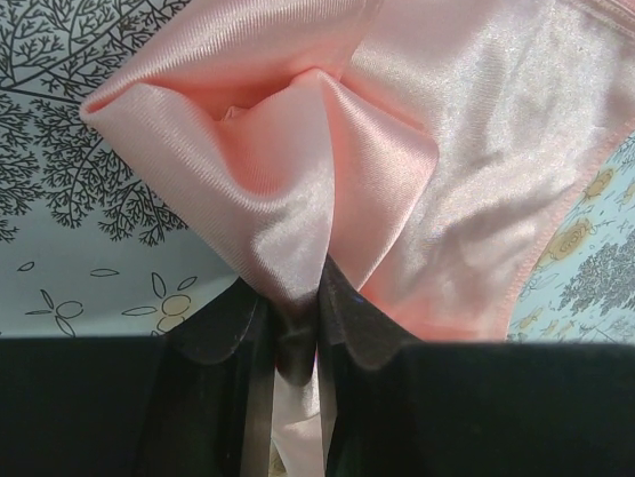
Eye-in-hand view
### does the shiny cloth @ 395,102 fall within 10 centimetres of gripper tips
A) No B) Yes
B

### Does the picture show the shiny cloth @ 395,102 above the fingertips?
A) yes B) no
A

